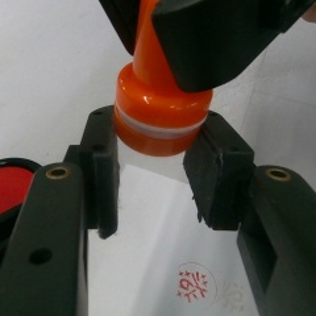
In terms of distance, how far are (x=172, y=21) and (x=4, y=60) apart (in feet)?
0.81

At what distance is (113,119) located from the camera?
0.09 metres

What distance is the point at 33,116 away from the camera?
0.692 feet

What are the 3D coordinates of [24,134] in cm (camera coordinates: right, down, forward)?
(-9.8, -1.7, 20.2)

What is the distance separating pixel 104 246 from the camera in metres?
0.16

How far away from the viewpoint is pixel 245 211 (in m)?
0.09

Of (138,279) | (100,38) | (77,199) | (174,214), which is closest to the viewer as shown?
(77,199)

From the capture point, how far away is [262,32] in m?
0.07

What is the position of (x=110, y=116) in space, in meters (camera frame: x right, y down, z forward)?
(-0.017, -0.014, 0.097)

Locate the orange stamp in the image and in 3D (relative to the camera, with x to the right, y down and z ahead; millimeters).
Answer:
(161, 110), at (1, -13, 76)

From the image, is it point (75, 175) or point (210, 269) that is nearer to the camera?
point (75, 175)

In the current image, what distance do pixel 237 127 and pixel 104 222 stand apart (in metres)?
0.15

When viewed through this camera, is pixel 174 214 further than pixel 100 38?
No

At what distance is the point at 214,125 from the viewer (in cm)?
9.6

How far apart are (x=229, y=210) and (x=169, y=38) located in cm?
5.5

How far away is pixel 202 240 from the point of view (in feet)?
0.54

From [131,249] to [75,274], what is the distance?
0.12 meters

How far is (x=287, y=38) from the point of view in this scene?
259 millimetres
